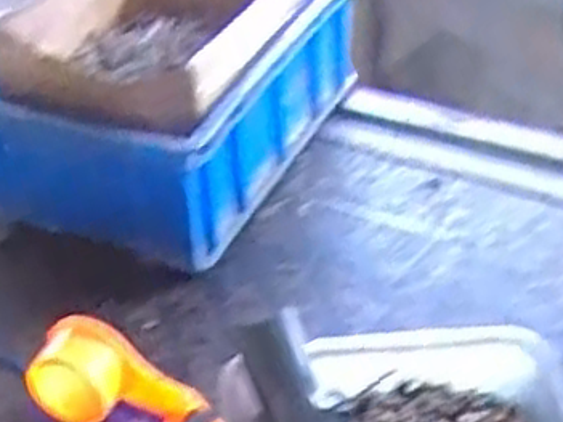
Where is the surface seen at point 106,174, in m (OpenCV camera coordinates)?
(-0.168, -0.036, 1.020)

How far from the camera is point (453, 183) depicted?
1.141 m

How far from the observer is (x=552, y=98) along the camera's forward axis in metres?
1.838

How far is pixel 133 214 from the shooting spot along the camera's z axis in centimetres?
103.9

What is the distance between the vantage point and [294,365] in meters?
0.796

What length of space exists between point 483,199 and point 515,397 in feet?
1.067

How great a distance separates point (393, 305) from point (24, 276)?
0.365 m

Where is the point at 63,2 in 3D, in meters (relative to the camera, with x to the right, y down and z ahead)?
(-0.240, -0.230, 1.161)

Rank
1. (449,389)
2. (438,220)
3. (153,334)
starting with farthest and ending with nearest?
(438,220), (153,334), (449,389)

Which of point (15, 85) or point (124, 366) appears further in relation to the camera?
point (15, 85)

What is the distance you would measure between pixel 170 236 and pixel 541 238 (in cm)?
35.9

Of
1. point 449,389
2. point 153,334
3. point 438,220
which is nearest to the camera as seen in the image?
point 449,389

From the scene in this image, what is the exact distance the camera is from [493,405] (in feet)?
2.718

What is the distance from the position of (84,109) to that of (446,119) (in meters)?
0.457

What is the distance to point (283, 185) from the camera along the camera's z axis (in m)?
1.146

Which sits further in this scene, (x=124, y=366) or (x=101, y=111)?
(x=101, y=111)

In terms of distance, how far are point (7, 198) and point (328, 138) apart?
36.6 cm

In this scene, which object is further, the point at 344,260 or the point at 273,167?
the point at 273,167

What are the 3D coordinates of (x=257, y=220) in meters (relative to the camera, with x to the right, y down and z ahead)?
(-0.025, 0.010, 1.104)

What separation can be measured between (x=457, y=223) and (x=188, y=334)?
0.299m

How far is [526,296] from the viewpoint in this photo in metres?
1.001

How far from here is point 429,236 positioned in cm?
107.3

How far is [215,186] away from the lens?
3.325 feet
